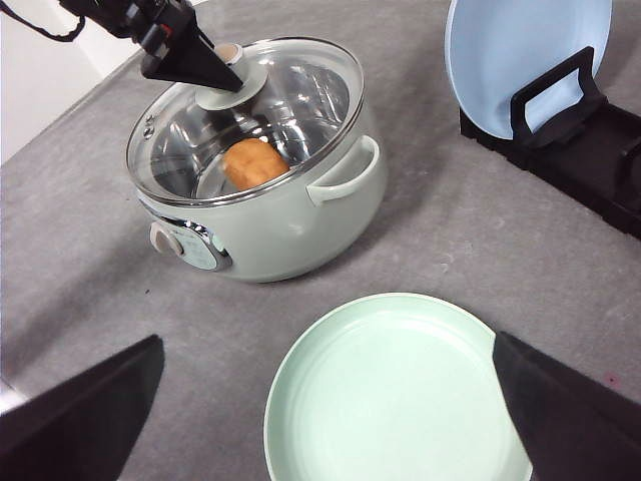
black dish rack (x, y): [581, 165]
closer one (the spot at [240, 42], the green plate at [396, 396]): green plate at [396, 396]
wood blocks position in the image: not in this picture
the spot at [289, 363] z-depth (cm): 38.7
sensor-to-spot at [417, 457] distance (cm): 33.4
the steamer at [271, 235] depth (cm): 39.3
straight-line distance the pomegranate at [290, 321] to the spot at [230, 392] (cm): not visible
